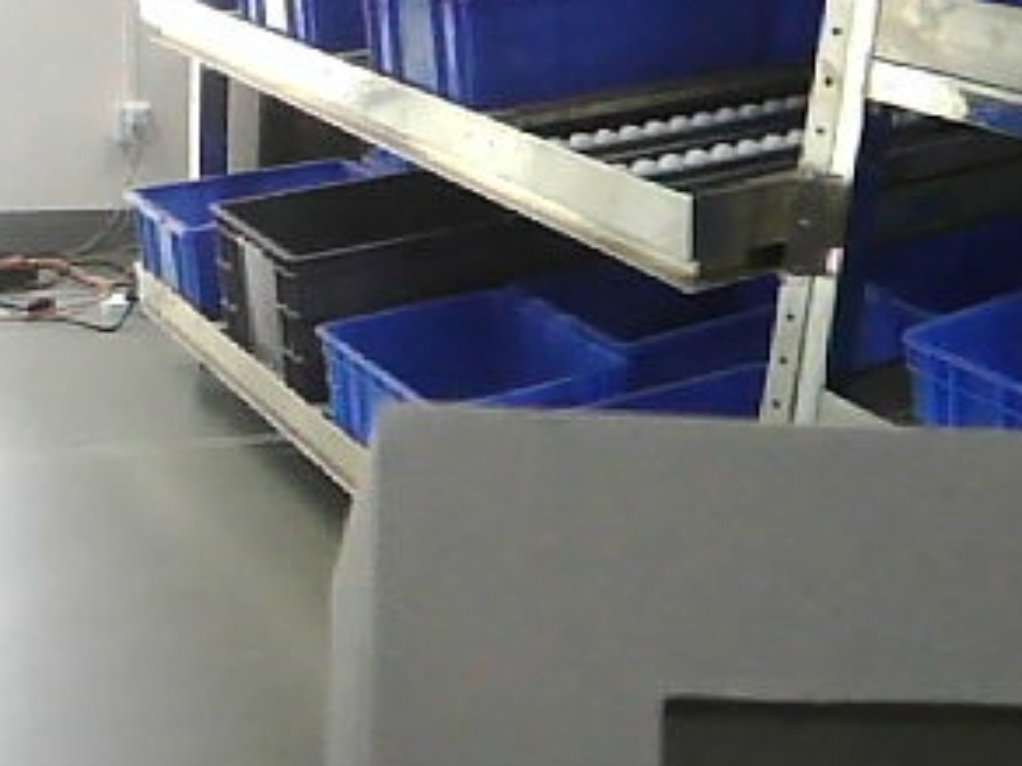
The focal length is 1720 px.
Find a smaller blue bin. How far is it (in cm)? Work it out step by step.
Position in the image: (491, 348)
Opposite edges: (331, 381), (590, 339)
Apparent size = sqrt((590 - 331)^2 + (381 - 339)^2) = 262 px
True size ≈ 38.6 cm
Depth = focal length * true size / apparent size = 1720 * 38.6 / 262 = 253.4 cm
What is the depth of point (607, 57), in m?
2.205
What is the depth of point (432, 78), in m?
2.211
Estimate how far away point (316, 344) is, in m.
2.683
